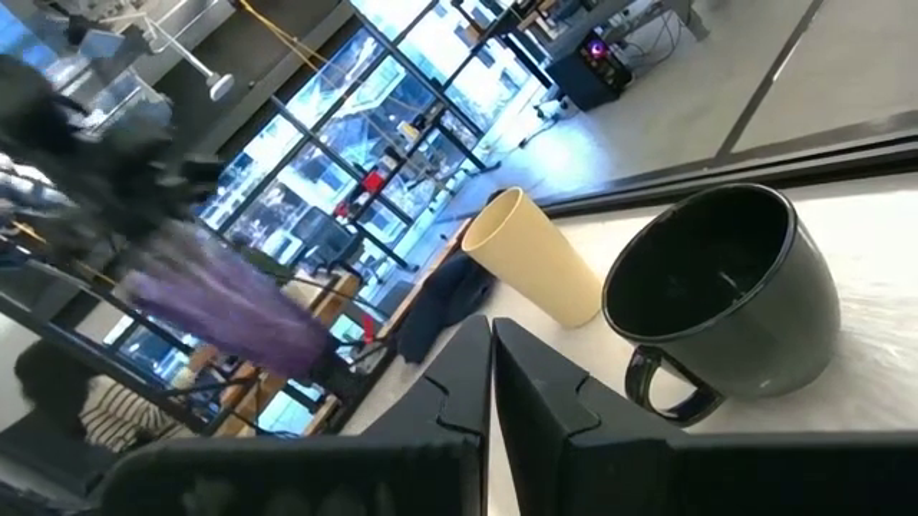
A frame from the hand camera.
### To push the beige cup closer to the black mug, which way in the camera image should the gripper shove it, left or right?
right

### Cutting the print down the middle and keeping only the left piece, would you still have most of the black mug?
no

